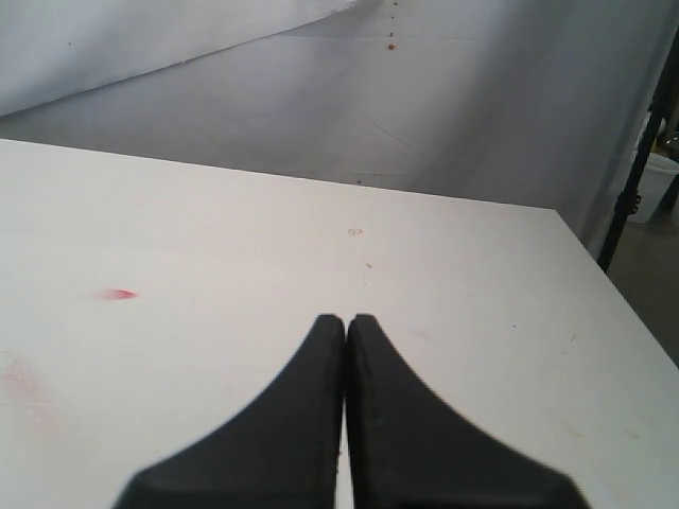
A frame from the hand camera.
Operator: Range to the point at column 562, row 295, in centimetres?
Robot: About 53.4 centimetres
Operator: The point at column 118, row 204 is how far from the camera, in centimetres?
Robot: About 57.2 centimetres
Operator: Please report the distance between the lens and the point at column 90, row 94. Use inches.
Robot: About 36.7 inches
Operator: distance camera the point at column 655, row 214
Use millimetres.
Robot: About 2702 millimetres
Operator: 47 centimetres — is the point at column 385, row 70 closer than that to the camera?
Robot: No
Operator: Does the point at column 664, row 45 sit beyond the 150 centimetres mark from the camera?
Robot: No
